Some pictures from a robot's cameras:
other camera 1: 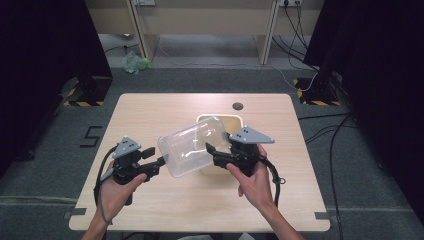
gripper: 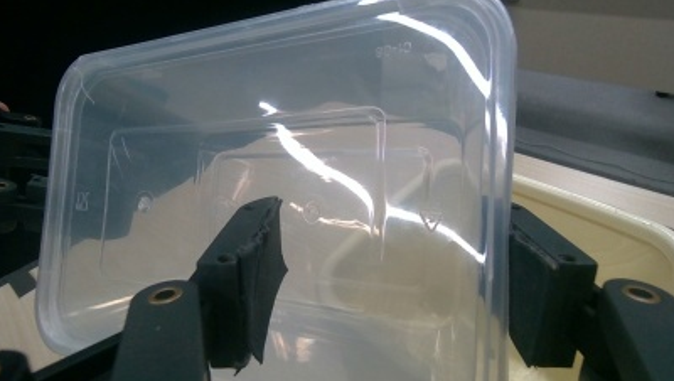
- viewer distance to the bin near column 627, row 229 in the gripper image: 21.7 cm
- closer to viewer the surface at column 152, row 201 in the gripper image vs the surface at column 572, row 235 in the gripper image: The surface at column 152, row 201 in the gripper image
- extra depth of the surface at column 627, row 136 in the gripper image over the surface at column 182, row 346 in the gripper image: 161.6 cm
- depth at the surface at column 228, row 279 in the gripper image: 6.6 cm
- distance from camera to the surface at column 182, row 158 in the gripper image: 18.3 cm
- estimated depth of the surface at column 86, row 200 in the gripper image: 16.7 cm
